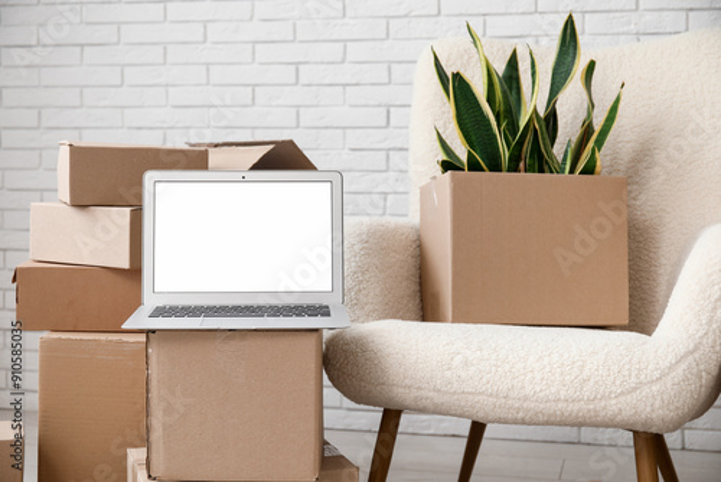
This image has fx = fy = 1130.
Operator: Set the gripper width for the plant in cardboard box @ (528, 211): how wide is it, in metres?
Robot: 0.3 m
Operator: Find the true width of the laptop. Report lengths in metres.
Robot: 0.3 m
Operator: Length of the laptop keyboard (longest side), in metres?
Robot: 0.3 m
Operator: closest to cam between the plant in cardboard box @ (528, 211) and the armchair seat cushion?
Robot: the armchair seat cushion
